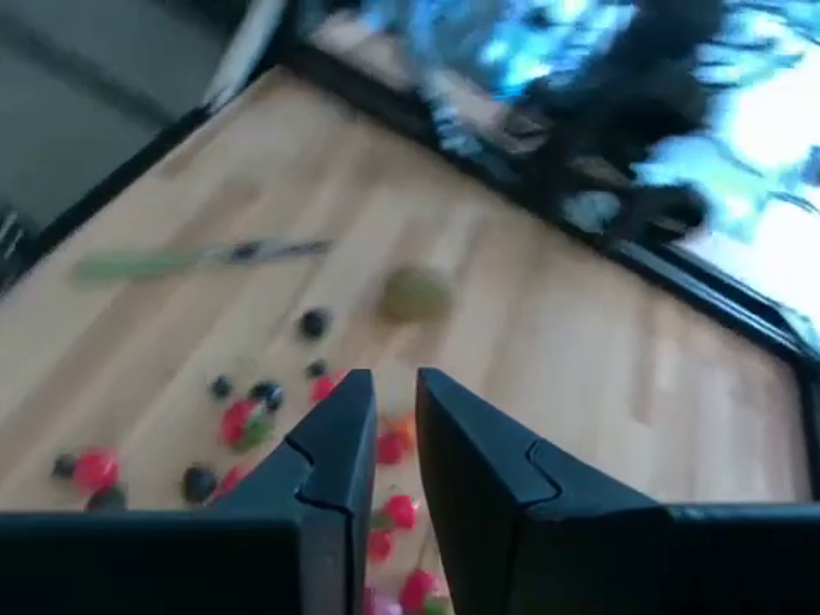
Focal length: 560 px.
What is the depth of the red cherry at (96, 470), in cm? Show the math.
Actual span ≈ 2.6 cm
Opposite edges: (74, 470), (118, 470)
Span in the image = 118 - 74 = 44 px
Depth = focal length · actual span / span in the image = 560 · 2.6 / 44 = 33.1 cm
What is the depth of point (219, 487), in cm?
37.6
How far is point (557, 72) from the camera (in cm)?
46.7
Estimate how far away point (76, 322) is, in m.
0.418
